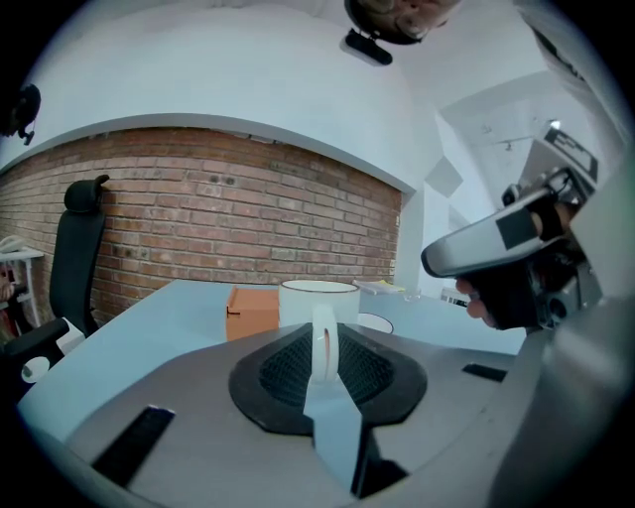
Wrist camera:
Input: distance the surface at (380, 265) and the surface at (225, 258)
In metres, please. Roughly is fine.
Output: I'd say 0.87m.
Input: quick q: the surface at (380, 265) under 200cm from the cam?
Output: yes
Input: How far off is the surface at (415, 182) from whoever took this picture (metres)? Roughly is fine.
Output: The surface at (415, 182) sits about 0.83m away.
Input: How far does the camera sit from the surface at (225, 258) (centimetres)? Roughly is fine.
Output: It's about 57cm away.
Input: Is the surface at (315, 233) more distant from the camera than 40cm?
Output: yes
